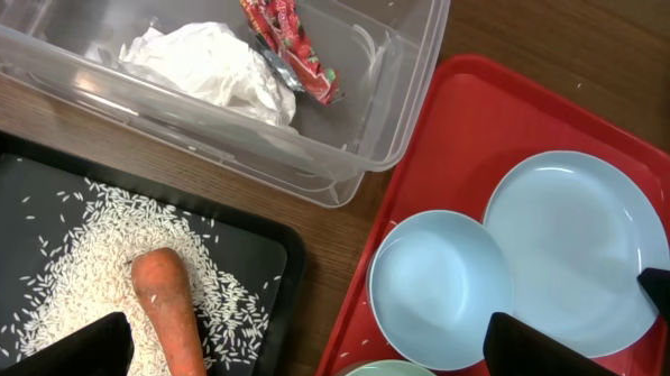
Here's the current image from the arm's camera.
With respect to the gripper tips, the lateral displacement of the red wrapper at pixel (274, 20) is 33 millimetres left.
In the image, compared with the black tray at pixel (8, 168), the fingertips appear lower.
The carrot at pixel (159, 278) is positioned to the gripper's left.
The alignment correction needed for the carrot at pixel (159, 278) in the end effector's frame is 105 millimetres left and 86 millimetres down.
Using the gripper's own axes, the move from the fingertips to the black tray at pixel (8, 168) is 237 millimetres left, 28 millimetres down and 192 millimetres forward.
